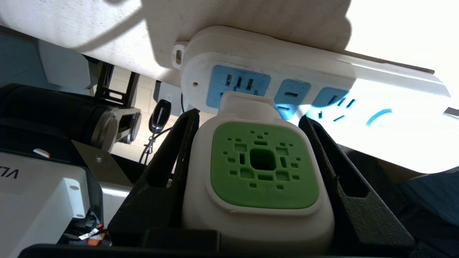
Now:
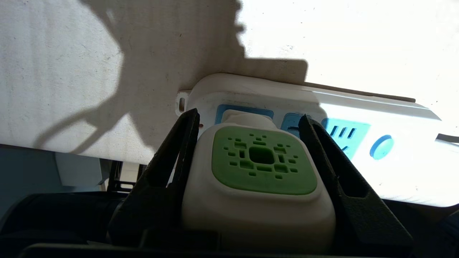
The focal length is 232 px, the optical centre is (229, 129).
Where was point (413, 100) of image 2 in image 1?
[432, 71]
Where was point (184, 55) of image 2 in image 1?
out of view
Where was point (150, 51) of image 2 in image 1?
out of view
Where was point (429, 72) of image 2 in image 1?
out of view
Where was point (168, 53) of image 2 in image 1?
out of view
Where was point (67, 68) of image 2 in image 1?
out of view
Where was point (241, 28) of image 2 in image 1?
out of view
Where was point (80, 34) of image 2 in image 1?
out of view
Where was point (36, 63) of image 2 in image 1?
out of view
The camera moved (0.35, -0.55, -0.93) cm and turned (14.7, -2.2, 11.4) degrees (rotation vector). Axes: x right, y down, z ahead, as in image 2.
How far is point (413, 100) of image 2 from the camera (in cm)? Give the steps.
Match in image 1: (432, 71)
Lens distortion: small
With the camera's turn undone = (432, 71) rotated by (-14.7, 2.2, -11.4) degrees = (428, 92)
Disparity in x = 428 - 413 = 15 px
Pixels from centre = 428 - 229 = 199 px
Depth = (focal length · move right - pixels from centre · move ahead) / disparity = (232 · 0.35 - 199 · (-0.93)) / 15 = (81.2 - (-185.07)) / 15 = 266.27 / 15 = 17.8 cm
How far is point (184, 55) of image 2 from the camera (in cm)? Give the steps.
Match in image 1: out of view, so can't triangulate
Depth ≈ 15.5 cm
